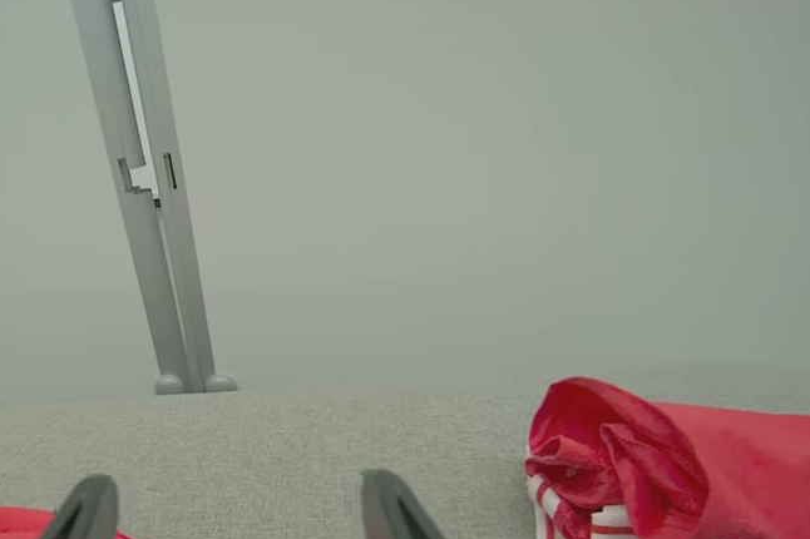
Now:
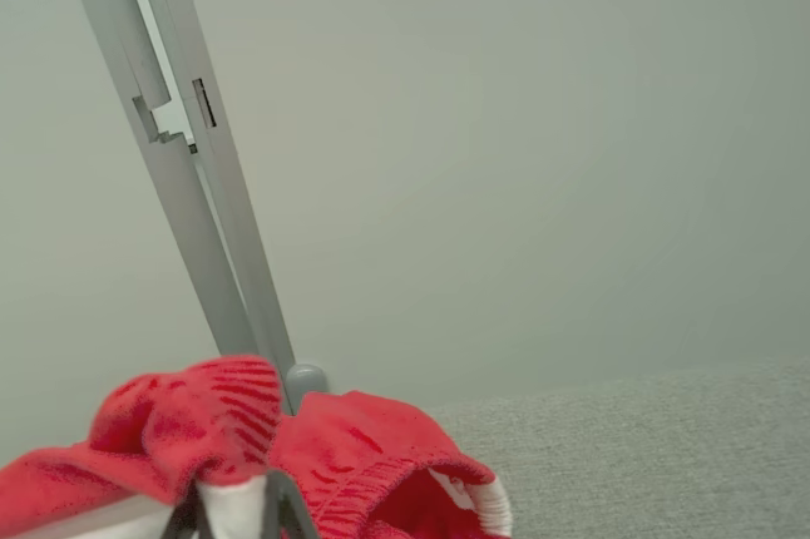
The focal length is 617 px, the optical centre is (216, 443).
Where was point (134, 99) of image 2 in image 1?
[119, 160]
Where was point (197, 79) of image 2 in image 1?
[167, 154]
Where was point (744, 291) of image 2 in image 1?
[526, 358]
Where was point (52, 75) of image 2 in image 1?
[60, 134]
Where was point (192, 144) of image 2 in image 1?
[157, 200]
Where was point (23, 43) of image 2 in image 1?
[43, 107]
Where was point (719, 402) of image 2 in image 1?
[450, 386]
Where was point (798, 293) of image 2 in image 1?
[561, 364]
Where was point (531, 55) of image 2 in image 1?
[391, 180]
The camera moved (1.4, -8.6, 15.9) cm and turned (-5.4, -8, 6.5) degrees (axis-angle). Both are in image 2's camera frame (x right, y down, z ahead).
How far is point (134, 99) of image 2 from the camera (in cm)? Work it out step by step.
Same point in image 1: (119, 160)
Lens distortion: small
With the camera's turn undone = (119, 160) rotated by (5.4, 8, -6.5) degrees = (168, 100)
Disparity in x = 168 - 134 = 34 px
Pixels from centre = 168 - 216 = -48 px
Depth = (focal length × move right - pixels from centre × move ahead) / disparity = (617 × 1.4 - (-48) × 15.9) / 34 = (863.8 - (-763.2)) / 34 = 1627 / 34 = 47.9 cm
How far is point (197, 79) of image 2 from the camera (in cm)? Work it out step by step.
Same point in image 1: (167, 154)
Lens distortion: small
With the camera's turn undone = (167, 154) rotated by (5.4, 8, -6.5) degrees = (216, 84)
Disparity in x = 216 - 197 = 19 px
Pixels from centre = 216 - 216 = 0 px
Depth = (focal length × move right - pixels from centre × move ahead) / disparity = (617 × 1.4 - 0 × 15.9) / 19 = (863.8 - 0) / 19 = 863.8 / 19 = 45.5 cm
